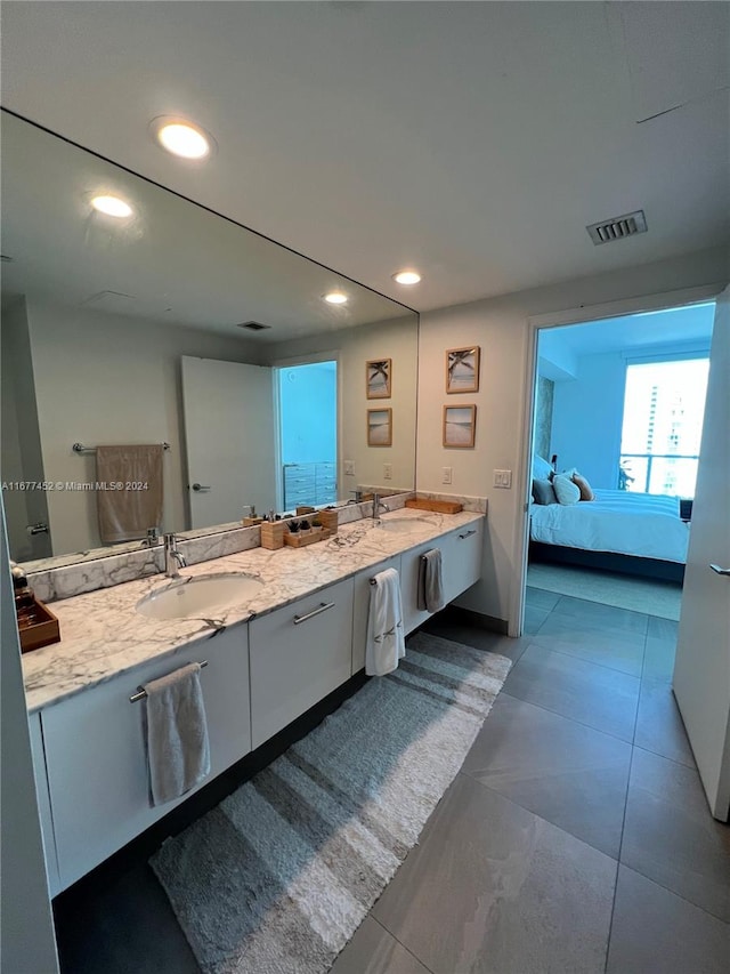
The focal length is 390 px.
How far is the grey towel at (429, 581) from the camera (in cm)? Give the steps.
Endpoints: (432, 549), (432, 613)
Real size ≈ 35.5 cm
Size in pixels = 613 − 549 = 64 px
Distance = focal length × real size ÷ size in pixels = 390 × 35.5 ÷ 64 = 216.3 cm
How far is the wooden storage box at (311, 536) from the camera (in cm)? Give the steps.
Endpoints: (284, 542), (331, 532)
Real size ≈ 24.4 cm
Size in pixels = √((331 − 284)² + (542 − 532)²) = 48 px
Distance = focal length × real size ÷ size in pixels = 390 × 24.4 ÷ 48 = 198.2 cm
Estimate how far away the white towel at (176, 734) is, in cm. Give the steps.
Endpoints: (170, 673), (181, 798)
Real size ≈ 32.8 cm
Size in pixels = √((181 − 170)² + (798 − 673)²) = 125 px
Distance = focal length × real size ÷ size in pixels = 390 × 32.8 ÷ 125 = 102.3 cm
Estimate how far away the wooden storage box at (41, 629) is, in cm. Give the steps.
Endpoints: (35, 598), (35, 650)
Real size ≈ 13.9 cm
Size in pixels = 650 − 598 = 52 px
Distance = focal length × real size ÷ size in pixels = 390 × 13.9 ÷ 52 = 104.2 cm
